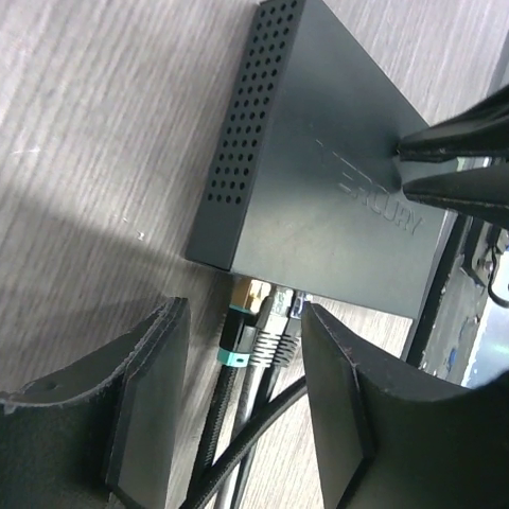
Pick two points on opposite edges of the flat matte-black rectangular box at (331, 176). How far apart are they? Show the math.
Real span ≈ 9.8 cm
Edge pixels: (301, 290), (365, 51)
Apparent span = √((365 - 301)² + (290 - 51)²) = 247 px
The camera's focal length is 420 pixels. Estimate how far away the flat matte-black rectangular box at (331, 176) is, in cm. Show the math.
Depth = focal length · real span / apparent span = 420 · 9.8 / 247 = 16.7 cm
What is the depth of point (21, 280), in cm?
11.5
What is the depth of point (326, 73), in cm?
15.0
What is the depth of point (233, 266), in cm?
13.5
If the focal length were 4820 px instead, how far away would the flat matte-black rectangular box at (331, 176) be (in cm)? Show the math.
Depth = focal length · real span / apparent span = 4820 · 9.8 / 247 = 191.2 cm
